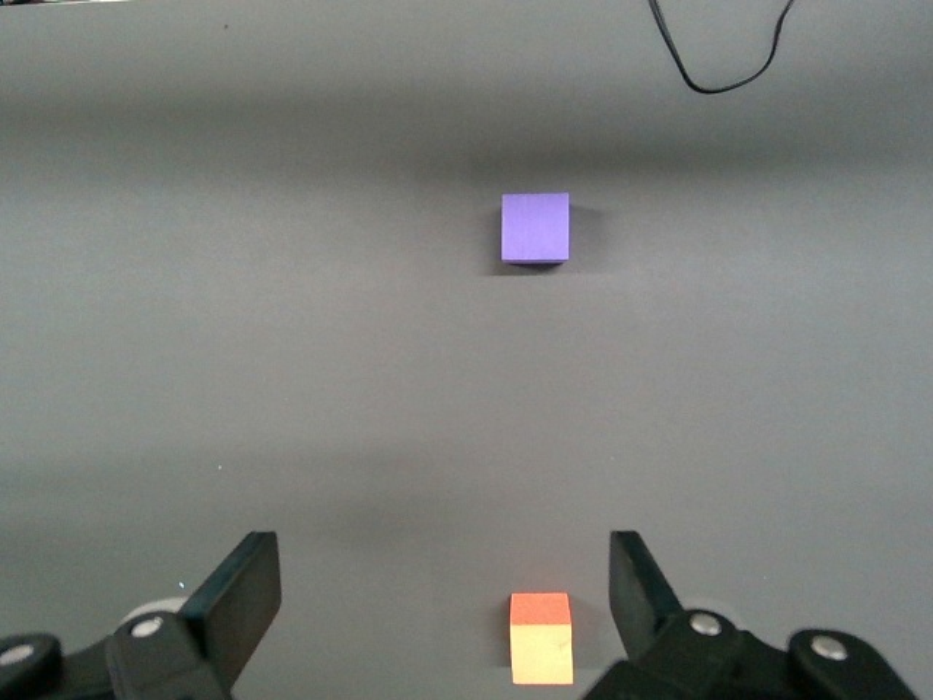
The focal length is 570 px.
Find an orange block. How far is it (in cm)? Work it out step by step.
Location: (540, 616)
Edge pixels: (510, 638), (570, 638)
Size in pixels = 570 − 510 = 60 px
Actual size ≈ 5.8 cm
Distance from the camera = focal length × actual size ÷ size in pixels = 570 × 5.8 ÷ 60 = 55.1 cm
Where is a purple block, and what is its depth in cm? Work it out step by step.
Location: (535, 219)
Edge pixels: (535, 194), (535, 263)
Size in pixels = 263 − 194 = 69 px
Actual size ≈ 6.2 cm
Distance from the camera = focal length × actual size ÷ size in pixels = 570 × 6.2 ÷ 69 = 51.2 cm
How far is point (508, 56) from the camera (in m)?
0.56
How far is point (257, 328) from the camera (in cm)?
61.2
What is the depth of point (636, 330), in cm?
57.3
